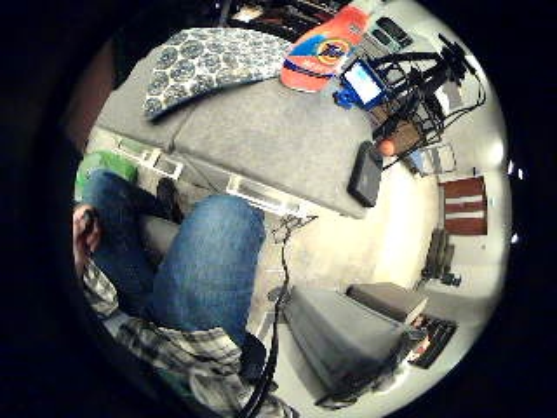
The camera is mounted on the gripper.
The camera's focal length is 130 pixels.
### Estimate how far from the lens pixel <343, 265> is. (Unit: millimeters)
About 914mm.

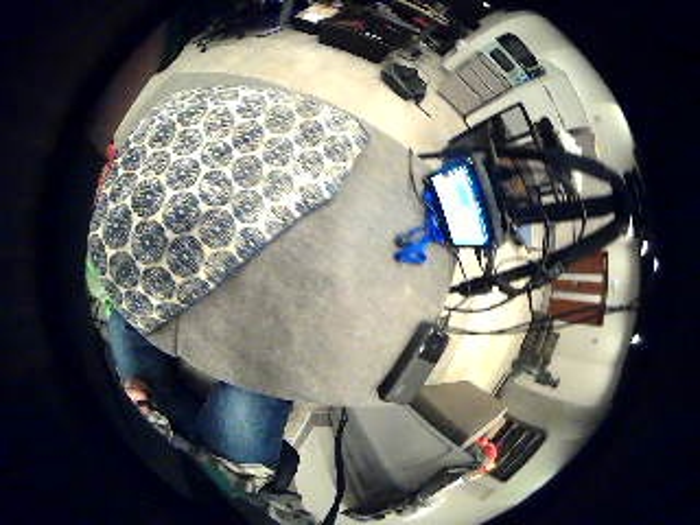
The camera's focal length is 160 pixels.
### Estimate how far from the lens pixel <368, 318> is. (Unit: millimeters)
About 216mm.

